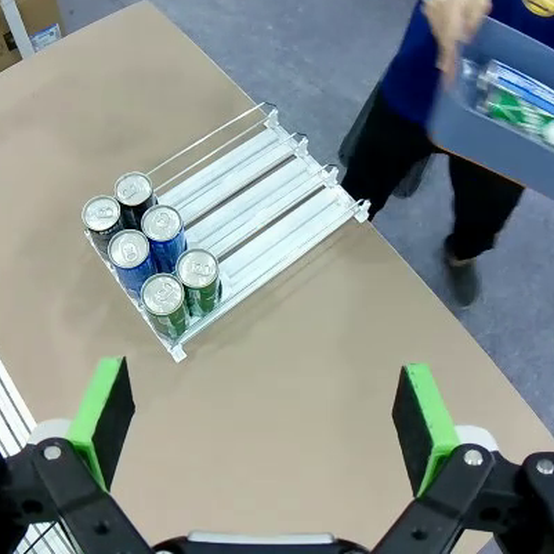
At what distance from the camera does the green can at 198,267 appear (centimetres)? Looking through the camera, the green can at 198,267 is about 59.5 centimetres away.
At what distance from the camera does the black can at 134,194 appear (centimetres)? Looking through the camera, the black can at 134,194 is about 64.8 centimetres away.
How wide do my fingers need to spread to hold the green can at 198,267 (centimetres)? In reality, the green can at 198,267 is 4.3 centimetres wide.
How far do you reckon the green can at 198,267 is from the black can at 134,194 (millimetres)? The green can at 198,267 and the black can at 134,194 sit about 142 millimetres from each other.
